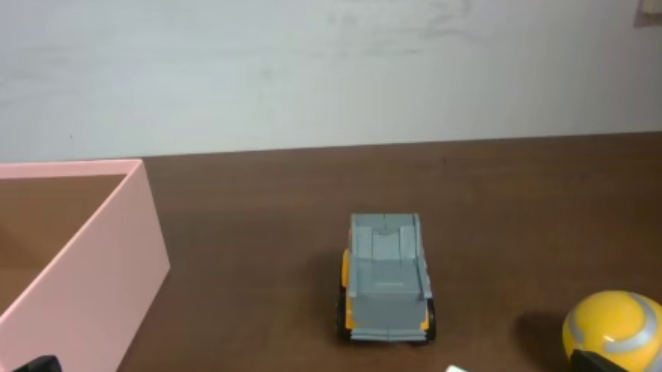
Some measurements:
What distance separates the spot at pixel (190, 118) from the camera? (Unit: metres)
Approximately 0.607 meters
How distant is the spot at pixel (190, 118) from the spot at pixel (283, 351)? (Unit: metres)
Approximately 0.375 meters
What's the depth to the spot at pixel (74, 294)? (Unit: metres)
Approximately 0.264 meters
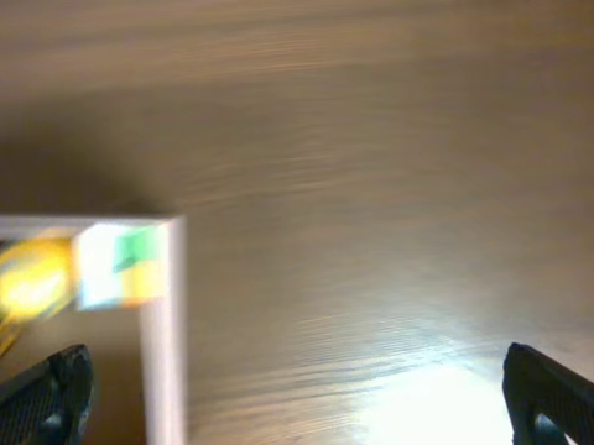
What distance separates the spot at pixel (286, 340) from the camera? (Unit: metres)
Approximately 0.329 meters
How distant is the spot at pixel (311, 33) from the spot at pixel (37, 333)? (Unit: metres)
Approximately 0.316 meters
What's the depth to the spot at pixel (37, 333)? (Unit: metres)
Approximately 0.298 meters
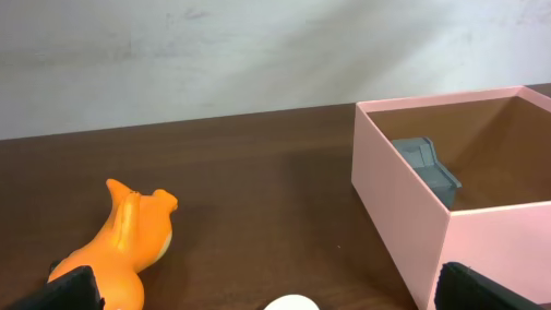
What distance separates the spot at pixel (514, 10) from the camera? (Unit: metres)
Approximately 0.592 meters
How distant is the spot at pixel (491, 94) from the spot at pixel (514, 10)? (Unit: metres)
Approximately 0.319 meters
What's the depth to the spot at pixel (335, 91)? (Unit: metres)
Approximately 0.625 meters
